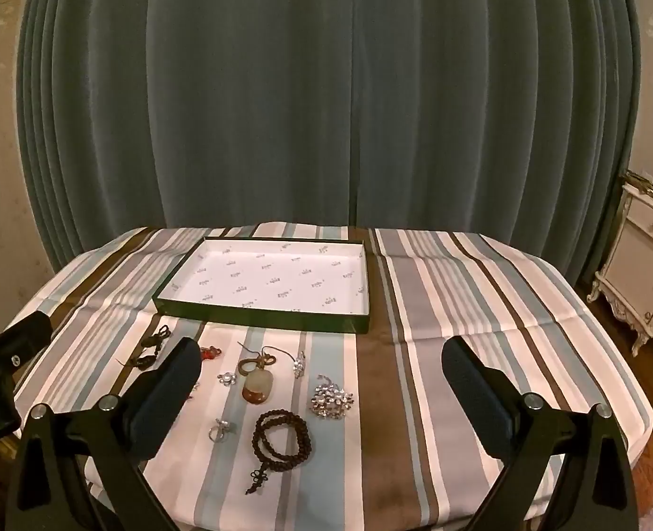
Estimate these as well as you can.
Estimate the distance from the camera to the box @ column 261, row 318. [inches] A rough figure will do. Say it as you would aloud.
Fifteen inches
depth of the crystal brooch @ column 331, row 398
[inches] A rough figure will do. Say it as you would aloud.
Twelve inches
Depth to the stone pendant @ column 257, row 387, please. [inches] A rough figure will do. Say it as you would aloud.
Twelve inches
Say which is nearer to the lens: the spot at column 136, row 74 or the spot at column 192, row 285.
The spot at column 192, row 285
